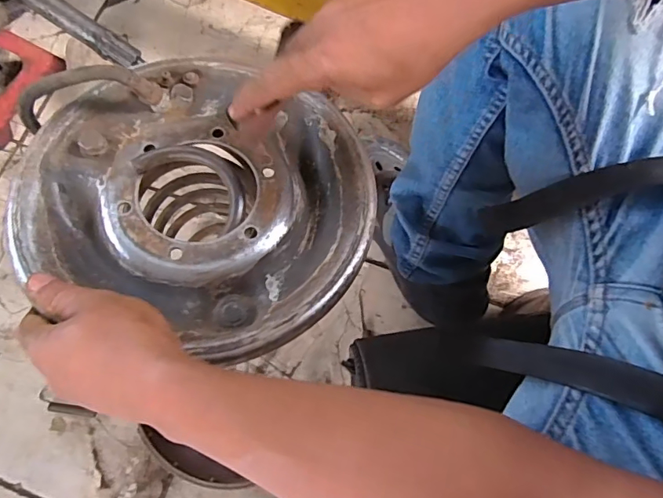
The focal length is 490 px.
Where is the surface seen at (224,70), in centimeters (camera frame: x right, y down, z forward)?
(-9.6, -16.0, 43.0)

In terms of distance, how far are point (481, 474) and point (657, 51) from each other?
0.308 m

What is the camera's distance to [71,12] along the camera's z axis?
47.6 centimetres

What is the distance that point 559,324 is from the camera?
15.50 inches

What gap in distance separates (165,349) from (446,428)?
154 millimetres

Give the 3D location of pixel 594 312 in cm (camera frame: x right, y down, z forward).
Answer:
(18.0, 4.3, 35.3)

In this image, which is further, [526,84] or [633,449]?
[526,84]

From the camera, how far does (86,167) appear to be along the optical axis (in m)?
0.378

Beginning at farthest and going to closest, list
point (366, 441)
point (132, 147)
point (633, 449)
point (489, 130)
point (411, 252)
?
point (411, 252) → point (489, 130) → point (132, 147) → point (633, 449) → point (366, 441)

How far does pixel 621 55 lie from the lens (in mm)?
346

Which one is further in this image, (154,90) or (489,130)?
(489,130)

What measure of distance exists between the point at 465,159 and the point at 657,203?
6.68 inches

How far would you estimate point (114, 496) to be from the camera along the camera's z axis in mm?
578

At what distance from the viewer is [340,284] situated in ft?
1.147

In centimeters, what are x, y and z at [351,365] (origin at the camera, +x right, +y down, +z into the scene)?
(1.8, 11.2, 48.4)

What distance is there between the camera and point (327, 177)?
418 millimetres

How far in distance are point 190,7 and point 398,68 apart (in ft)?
2.149

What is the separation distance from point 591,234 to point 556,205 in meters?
0.031

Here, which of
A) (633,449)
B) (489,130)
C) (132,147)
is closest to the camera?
(633,449)

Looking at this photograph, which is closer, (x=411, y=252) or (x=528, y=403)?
(x=528, y=403)

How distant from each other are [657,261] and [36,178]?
44.5 cm

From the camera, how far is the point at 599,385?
0.314 metres

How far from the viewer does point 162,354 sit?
0.883 feet
